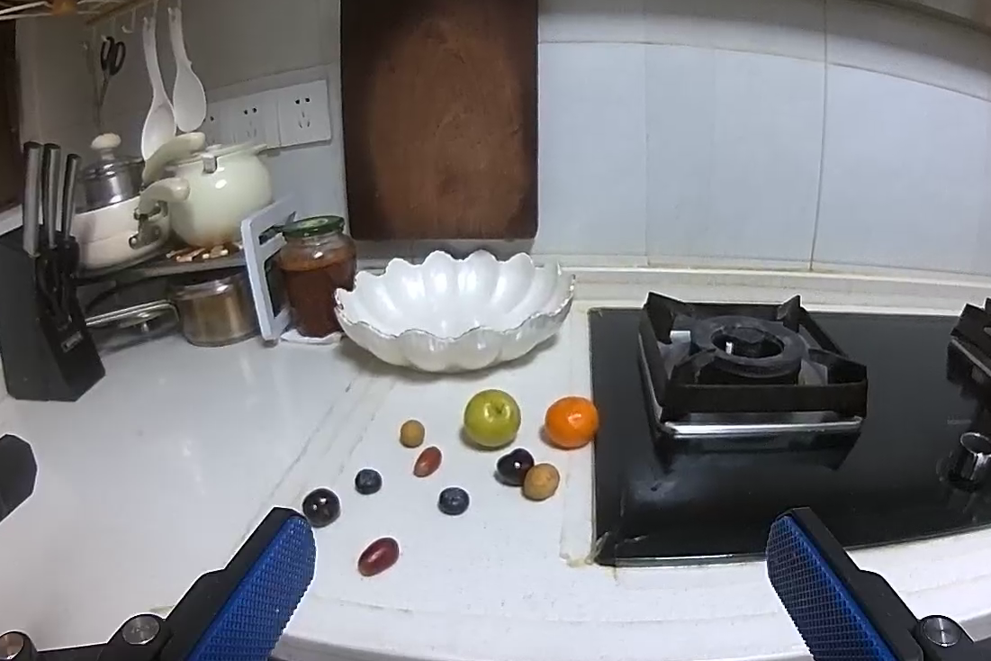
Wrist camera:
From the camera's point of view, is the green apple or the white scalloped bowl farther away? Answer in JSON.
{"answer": "white scalloped bowl"}
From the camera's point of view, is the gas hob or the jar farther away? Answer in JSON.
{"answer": "jar"}
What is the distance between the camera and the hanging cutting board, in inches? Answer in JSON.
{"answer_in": 26.2}
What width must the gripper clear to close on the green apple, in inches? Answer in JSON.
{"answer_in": 1.9}
